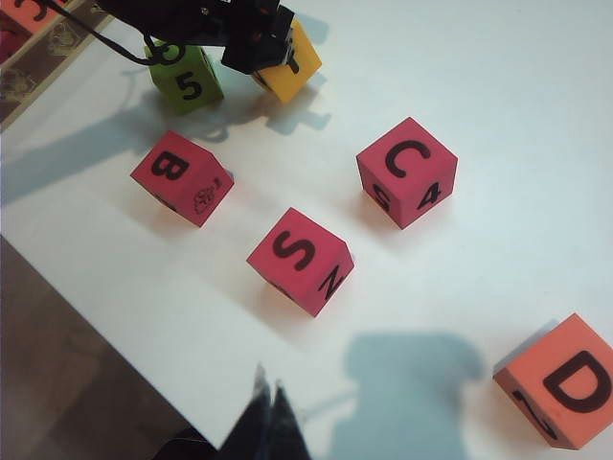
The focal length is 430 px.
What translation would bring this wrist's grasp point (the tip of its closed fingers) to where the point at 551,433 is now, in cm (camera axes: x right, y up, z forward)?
(14.3, -7.8, 14.9)

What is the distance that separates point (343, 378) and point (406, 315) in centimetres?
6.3

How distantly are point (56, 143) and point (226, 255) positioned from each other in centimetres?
24.9

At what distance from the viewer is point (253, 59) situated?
0.31m

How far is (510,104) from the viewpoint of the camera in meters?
0.37

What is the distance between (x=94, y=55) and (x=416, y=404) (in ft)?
1.66

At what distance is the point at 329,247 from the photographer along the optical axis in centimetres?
29.4

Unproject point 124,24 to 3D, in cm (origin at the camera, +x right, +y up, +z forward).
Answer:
(-22.4, 24.4, 52.2)

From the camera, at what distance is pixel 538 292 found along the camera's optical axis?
302mm

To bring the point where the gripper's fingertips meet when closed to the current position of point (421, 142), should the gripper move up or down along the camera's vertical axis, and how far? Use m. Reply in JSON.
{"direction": "up", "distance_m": 0.099}

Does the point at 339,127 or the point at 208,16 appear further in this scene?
the point at 339,127

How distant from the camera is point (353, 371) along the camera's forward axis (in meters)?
0.31

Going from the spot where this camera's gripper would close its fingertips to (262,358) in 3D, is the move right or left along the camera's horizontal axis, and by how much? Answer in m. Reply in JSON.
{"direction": "left", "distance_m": 0.028}

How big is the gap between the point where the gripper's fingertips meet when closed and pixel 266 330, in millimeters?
241

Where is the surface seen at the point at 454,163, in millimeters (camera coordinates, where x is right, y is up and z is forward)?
(99, 45, 302)

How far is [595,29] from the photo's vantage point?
378 millimetres

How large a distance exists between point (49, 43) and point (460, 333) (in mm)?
517

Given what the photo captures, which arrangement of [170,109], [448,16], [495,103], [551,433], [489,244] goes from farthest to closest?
[170,109] → [448,16] → [495,103] → [489,244] → [551,433]

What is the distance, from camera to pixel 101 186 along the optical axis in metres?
0.43

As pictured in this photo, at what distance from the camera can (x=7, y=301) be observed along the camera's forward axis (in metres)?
1.32

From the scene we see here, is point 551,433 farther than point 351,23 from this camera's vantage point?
No

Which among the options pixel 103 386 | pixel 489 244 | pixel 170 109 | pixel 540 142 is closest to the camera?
pixel 489 244

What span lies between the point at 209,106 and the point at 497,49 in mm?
276

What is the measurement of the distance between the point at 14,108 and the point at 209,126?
0.24 m

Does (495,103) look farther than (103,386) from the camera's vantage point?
No

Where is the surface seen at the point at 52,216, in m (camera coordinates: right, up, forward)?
(-0.252, 0.012, 0.425)

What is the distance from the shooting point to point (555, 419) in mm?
227
